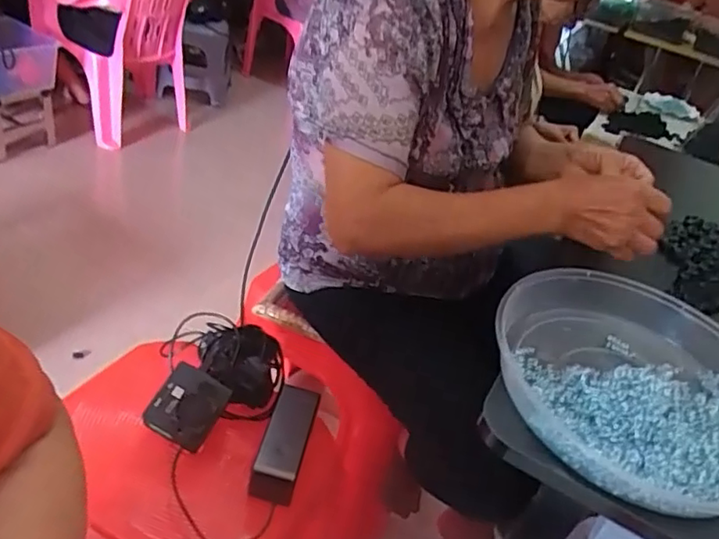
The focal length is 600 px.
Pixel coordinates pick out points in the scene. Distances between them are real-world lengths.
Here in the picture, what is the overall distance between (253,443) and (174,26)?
232.9 centimetres

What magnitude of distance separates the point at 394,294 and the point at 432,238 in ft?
0.68

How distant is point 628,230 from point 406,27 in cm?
31.0

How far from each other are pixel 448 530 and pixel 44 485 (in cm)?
100.2

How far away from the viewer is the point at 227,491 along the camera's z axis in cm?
66.3

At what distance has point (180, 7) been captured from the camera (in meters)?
2.52

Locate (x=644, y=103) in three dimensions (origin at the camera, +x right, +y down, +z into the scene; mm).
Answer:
(1205, -703, 2536)

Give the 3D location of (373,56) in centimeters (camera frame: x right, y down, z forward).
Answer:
(1.5, -22.3, 62.7)

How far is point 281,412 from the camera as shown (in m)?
0.71

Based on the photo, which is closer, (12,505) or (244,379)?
(12,505)

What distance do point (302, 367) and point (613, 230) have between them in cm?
51.4

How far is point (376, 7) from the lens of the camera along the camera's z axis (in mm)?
635

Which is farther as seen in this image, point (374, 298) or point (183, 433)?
point (374, 298)

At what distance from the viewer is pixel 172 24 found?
2556 mm

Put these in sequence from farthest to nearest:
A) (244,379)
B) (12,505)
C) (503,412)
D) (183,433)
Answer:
(244,379)
(183,433)
(503,412)
(12,505)

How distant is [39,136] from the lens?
2.54 meters

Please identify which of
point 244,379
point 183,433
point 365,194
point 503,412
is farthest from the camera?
point 244,379

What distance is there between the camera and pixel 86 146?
264.2 cm

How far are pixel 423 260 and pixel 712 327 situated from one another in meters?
0.34

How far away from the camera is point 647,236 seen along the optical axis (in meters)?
0.61

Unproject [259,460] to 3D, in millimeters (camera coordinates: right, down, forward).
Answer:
(-107, 205, 644)

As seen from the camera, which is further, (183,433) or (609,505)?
(183,433)

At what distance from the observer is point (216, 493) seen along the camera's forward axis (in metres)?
0.66
